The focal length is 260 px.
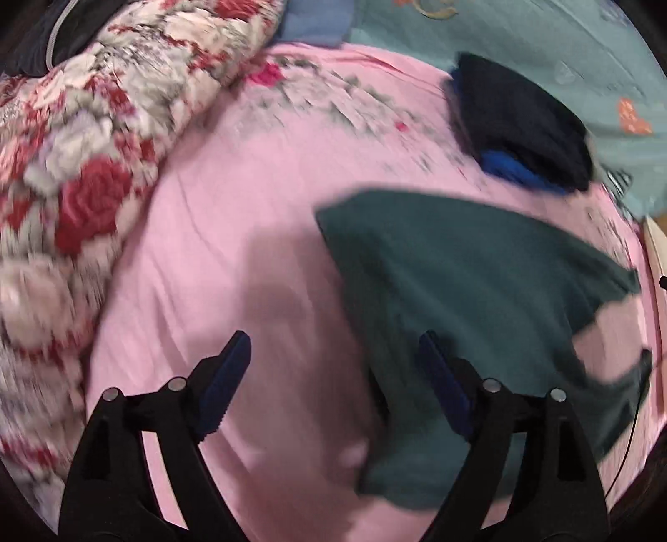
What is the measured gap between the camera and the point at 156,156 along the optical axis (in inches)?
6.36

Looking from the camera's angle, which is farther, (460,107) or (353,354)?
(460,107)

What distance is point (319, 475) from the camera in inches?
4.59

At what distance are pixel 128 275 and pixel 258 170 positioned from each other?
144mm

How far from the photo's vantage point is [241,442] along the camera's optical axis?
0.120 m

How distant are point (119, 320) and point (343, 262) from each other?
179 millimetres

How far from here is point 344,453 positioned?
0.125 meters

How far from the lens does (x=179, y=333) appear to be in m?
0.142

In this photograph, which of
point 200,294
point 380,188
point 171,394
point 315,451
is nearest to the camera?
point 171,394

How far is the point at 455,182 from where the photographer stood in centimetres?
24.4

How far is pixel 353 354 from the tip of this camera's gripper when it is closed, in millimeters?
37

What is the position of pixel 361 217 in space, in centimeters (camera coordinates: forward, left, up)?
(19.4, -2.3, 3.7)

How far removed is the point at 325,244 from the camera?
187 mm

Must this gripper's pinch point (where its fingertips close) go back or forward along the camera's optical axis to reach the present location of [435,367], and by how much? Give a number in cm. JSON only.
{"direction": "back", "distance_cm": 3.9}

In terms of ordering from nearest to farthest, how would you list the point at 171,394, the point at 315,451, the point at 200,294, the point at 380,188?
1. the point at 171,394
2. the point at 315,451
3. the point at 200,294
4. the point at 380,188

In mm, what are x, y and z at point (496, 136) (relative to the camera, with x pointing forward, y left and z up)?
(220, -190, 147)

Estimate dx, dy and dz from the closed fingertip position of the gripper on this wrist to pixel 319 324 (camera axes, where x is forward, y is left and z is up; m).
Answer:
(0.032, 0.007, -0.004)

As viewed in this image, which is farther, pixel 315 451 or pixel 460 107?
pixel 460 107

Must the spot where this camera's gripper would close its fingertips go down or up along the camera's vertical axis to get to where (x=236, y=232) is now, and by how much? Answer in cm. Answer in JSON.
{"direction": "up", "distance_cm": 5.9}

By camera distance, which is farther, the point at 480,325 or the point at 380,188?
the point at 380,188

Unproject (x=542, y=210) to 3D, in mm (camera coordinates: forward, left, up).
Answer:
(261, -297, 77)

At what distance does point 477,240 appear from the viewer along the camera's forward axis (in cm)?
20.7

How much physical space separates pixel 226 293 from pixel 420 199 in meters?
0.179

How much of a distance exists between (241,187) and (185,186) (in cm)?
5.5

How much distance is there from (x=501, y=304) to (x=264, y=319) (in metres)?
0.189

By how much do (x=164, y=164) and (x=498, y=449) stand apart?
0.296 m

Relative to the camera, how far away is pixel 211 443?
0.378ft
